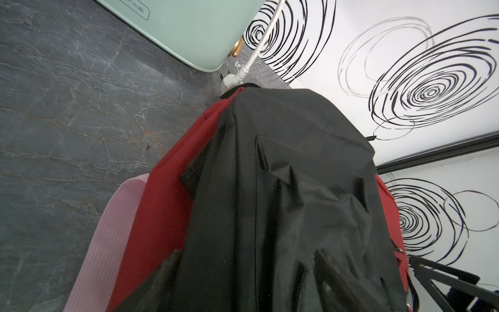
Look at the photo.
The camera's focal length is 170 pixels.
Q1. Looking at this photo, which direction (right or left) should the gripper shift to line up with the pink strap at column 94, row 285? Answer in JSON.
A1. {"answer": "left"}

Q2. Should the red fabric at column 165, row 206 be slid right or left to be centred horizontally, assuming the camera doesn't move? Answer in JSON.
A2. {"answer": "right"}

Q3. In image coordinates, must the pink strap at column 94, row 285 move up or down to reach the red fabric at column 165, row 206? Answer in JSON.
A3. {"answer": "up"}

